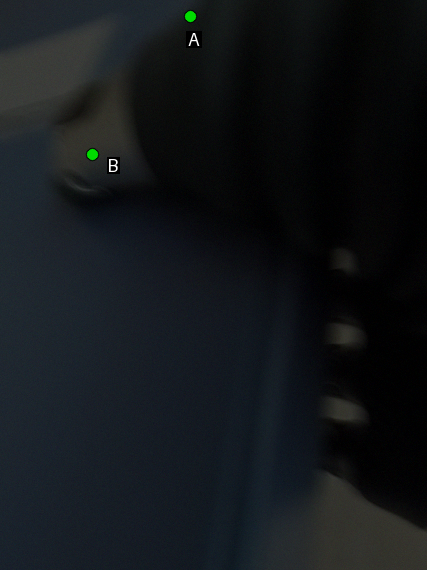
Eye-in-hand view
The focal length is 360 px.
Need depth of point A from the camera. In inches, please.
2.6 inches.

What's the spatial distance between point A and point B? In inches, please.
1.3 inches.

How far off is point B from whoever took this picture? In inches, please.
3.1 inches.

